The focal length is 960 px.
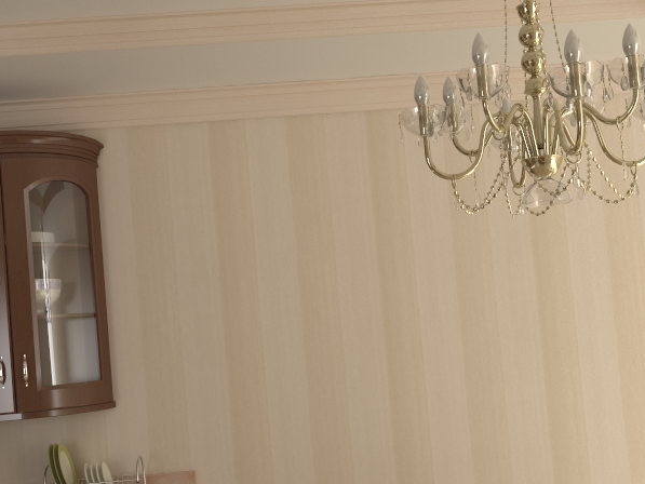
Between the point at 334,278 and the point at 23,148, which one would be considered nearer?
the point at 23,148

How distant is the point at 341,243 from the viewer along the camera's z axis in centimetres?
379

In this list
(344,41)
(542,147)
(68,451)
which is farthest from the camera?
(68,451)

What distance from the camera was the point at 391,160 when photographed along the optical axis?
12.6ft

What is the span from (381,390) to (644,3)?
1.70 m

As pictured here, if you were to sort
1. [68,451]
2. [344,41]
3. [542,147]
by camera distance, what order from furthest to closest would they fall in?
[68,451], [344,41], [542,147]

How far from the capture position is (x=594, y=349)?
3808 millimetres

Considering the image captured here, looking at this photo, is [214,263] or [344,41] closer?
[344,41]

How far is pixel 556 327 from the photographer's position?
12.5 ft

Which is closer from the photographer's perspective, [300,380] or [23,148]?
[23,148]

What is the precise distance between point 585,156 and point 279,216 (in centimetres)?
126

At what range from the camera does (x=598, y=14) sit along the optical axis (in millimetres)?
3347

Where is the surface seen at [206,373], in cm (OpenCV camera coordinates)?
(-45, 51, 370)

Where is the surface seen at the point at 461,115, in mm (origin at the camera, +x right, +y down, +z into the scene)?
(294, -267, 2040)

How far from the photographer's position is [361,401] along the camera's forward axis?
373 cm

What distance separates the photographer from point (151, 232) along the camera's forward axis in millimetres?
3746

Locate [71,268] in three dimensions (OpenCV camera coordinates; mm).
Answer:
(-918, 98, 3512)

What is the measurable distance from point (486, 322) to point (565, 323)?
32cm

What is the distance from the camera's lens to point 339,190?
3812mm

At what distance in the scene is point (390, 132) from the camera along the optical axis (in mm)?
3851

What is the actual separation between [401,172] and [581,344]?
1.00 metres

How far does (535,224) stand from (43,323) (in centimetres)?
193

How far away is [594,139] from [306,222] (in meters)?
1.22
